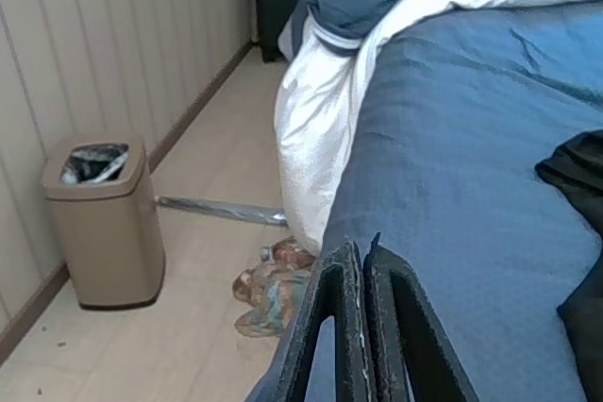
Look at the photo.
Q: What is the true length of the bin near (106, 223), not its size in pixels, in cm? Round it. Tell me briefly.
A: around 39 cm
